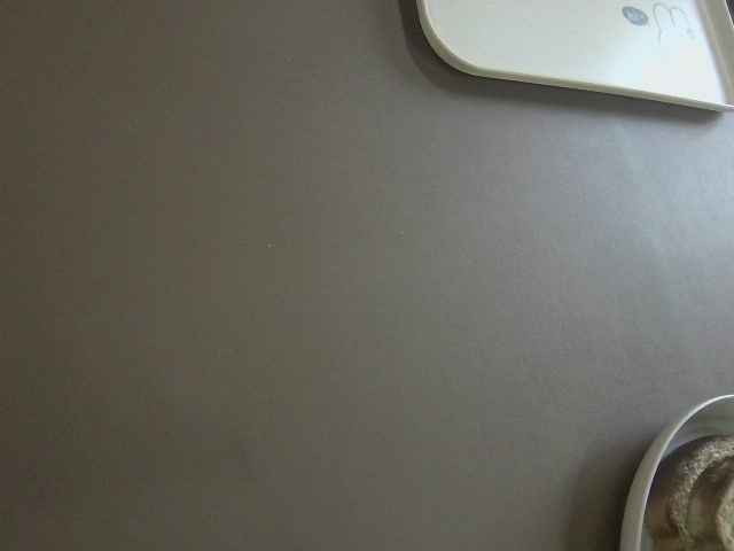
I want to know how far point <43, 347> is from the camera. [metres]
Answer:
0.203 m
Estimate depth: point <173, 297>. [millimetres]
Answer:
226 mm
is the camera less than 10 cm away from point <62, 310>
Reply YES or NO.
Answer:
NO
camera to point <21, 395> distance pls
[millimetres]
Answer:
196 mm
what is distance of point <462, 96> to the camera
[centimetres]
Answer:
32.0 cm
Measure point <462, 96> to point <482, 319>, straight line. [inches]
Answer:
5.3 in
